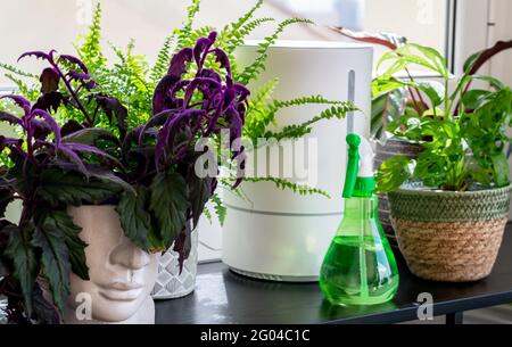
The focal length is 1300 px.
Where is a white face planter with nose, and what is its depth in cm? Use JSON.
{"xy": [110, 273], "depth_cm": 137.4}
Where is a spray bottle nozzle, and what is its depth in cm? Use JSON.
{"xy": [358, 168], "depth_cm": 155.7}
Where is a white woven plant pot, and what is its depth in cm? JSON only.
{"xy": [173, 275], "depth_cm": 156.7}
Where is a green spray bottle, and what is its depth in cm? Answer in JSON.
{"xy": [358, 239], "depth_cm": 154.9}
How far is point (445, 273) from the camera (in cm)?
163.2
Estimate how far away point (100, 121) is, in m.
1.449
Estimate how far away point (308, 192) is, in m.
1.594
